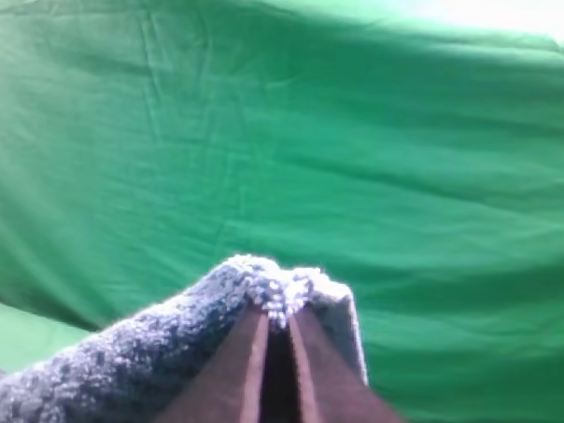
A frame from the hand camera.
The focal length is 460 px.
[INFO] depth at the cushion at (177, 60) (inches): Not visible
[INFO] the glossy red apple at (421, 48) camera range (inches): Not in view
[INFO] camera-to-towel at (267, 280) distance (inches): 4.4
